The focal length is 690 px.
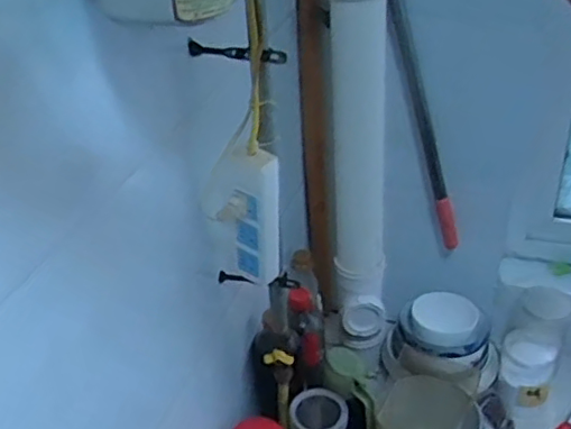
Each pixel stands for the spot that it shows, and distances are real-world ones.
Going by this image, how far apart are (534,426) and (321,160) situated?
21.22 inches

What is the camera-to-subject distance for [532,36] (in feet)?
3.296

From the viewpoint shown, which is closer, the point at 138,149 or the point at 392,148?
the point at 138,149

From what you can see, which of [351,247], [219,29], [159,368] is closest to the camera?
[219,29]

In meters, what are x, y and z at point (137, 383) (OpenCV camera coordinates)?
(-0.188, 0.215, 0.877)

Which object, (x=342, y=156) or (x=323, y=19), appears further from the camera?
(x=342, y=156)

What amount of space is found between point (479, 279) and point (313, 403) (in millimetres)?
442

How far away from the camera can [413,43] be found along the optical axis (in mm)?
992

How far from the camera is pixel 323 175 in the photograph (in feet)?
3.680

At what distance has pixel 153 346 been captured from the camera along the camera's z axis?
2.864 feet

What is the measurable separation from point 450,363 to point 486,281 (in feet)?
0.767

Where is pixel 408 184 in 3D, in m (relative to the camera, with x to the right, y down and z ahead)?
(0.207, -0.050, 1.142)

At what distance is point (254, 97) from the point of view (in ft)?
2.415

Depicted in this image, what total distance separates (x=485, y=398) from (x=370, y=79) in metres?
0.533

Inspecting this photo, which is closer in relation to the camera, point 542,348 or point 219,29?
point 219,29

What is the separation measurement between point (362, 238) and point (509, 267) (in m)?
0.294

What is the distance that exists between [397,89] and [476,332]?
40.4 cm

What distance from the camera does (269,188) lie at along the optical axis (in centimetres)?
77.2

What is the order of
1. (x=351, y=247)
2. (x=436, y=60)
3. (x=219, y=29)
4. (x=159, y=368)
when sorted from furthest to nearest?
(x=351, y=247), (x=436, y=60), (x=159, y=368), (x=219, y=29)

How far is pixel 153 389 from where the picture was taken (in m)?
0.894

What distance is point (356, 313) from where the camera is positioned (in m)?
1.119

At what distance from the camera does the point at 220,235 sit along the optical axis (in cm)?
81.9

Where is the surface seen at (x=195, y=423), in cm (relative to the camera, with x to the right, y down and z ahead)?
(-12.4, 28.9, 95.0)
